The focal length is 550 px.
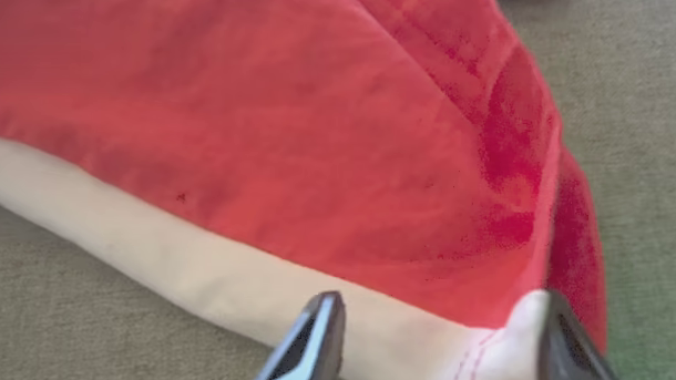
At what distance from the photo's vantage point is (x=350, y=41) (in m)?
0.141

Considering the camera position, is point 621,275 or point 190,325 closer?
point 621,275

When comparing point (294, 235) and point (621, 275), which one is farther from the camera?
point (294, 235)

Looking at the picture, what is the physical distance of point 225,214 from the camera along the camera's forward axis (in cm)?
14.5

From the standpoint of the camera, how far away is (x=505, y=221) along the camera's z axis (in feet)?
0.401

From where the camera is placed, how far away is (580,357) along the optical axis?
79 mm

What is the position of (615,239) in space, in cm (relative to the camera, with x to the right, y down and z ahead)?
(6.4, 1.1, 11.8)

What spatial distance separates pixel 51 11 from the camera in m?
0.175

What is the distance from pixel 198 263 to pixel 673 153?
0.120 meters

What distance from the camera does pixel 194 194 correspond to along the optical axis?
149mm

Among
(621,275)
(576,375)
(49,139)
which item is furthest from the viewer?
(49,139)

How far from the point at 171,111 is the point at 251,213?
0.038m

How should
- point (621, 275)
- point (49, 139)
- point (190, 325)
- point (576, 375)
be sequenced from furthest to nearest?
point (49, 139) → point (190, 325) → point (621, 275) → point (576, 375)

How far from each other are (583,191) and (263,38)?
3.49 inches

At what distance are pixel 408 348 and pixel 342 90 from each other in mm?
65

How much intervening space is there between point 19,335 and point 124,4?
0.301 ft

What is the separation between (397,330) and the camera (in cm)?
11.5

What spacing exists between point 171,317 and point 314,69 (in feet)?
0.231

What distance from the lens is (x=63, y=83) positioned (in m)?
0.171

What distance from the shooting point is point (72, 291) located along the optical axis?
14.7 centimetres

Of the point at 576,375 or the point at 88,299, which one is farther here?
the point at 88,299

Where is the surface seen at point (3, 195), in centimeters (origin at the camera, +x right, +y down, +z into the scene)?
(-9.0, 0.2, 16.4)

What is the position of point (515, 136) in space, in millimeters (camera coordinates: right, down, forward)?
(43, -13, 131)
